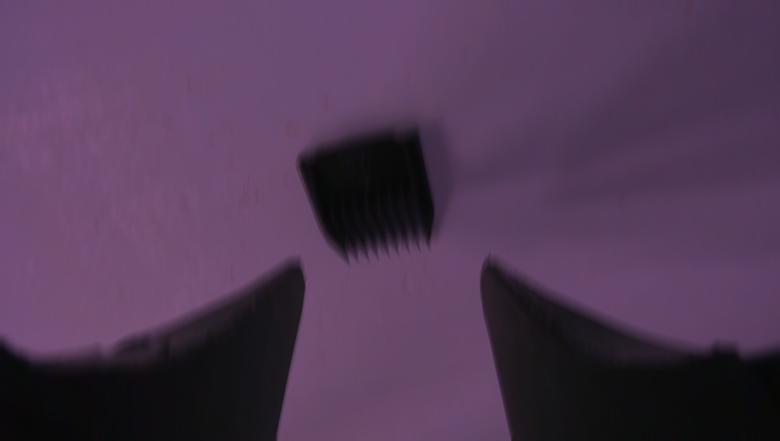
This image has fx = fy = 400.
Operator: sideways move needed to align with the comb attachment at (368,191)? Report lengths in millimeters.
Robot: 10 mm left.
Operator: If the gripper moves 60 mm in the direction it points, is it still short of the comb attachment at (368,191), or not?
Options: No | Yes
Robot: No
